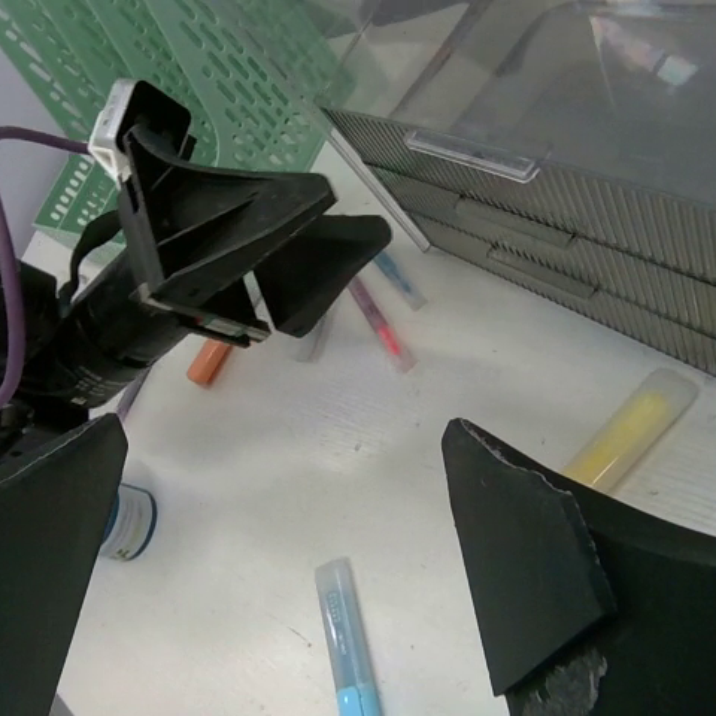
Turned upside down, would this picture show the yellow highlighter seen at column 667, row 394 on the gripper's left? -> yes
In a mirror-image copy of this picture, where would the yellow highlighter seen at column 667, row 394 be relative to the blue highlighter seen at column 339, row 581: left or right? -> left
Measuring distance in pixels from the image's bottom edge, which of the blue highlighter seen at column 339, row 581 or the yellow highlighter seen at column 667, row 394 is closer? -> the blue highlighter
